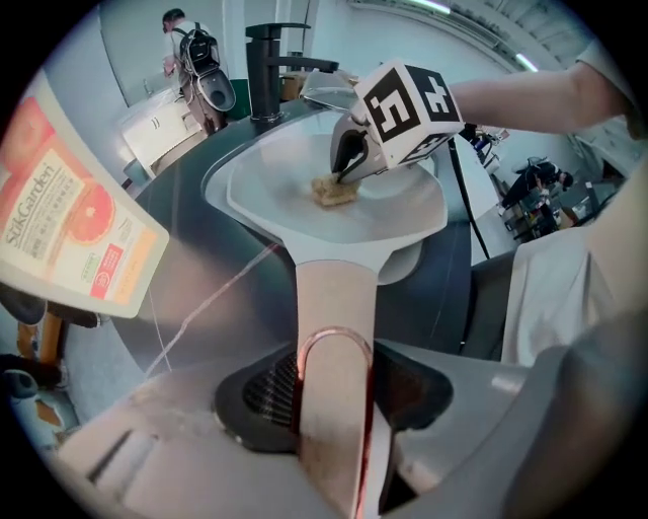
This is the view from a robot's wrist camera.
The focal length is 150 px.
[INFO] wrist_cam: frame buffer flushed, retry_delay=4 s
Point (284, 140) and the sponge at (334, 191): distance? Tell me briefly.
The Euclidean distance from point (284, 140) to the sponge at (334, 191) measures 0.129 m.
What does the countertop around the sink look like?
It is a dark surface with thin pale veins, like marble.
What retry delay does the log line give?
4 s
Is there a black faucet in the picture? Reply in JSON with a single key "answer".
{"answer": "yes"}
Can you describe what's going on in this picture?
A wide-angle view shows a pale pan-like utensil held over a sink, while a gripper with black-and-white marker patterns presses a tan, sponge-like piece against it. A bottle with grapefruit pictures on its label is close to the camera on the left. Other people are in the bright indoor room behind.
